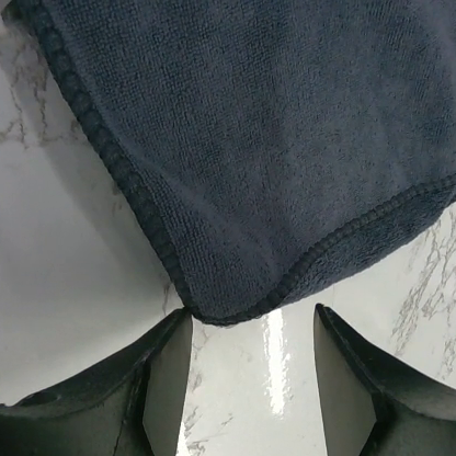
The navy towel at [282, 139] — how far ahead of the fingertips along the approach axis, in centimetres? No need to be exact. 4 centimetres
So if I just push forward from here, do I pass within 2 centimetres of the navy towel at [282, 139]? no
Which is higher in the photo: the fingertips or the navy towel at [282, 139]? the navy towel at [282, 139]
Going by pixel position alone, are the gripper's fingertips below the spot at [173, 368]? no
